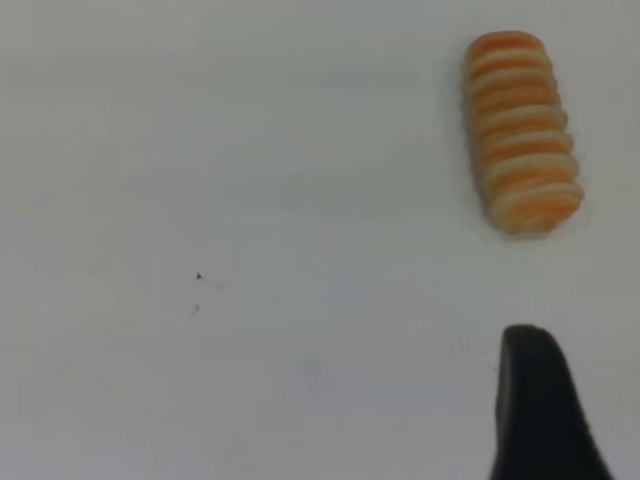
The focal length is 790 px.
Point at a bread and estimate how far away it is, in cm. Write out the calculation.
Pixel: (522, 131)
Edge pixels: (498, 33), (538, 234)
Size in the image = sqrt((538 - 498)^2 + (234 - 33)^2) = 205 px
Actual size ≈ 14.6 cm
Distance from the camera = focal length * actual size / size in the image = 790 * 14.6 / 205 = 56.3 cm
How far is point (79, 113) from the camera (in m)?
0.554
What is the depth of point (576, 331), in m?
0.501
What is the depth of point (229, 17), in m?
0.593
